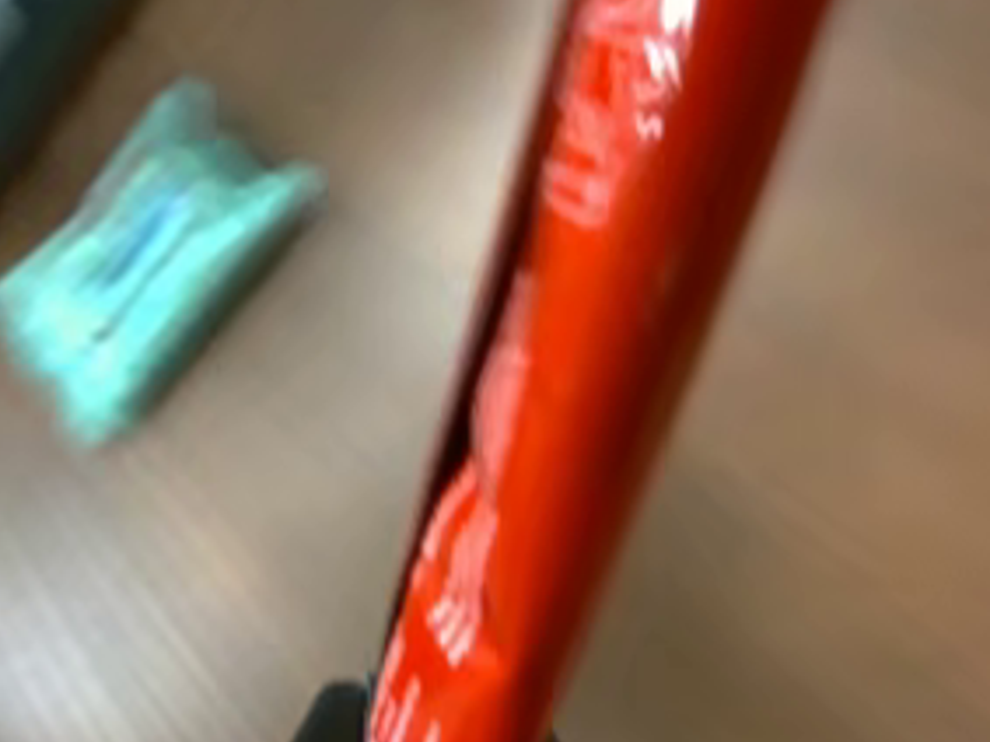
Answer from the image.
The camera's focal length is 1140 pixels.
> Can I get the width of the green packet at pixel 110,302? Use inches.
2.9 in
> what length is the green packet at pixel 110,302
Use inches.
4.9 in
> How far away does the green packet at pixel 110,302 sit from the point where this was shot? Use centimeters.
44.3 cm
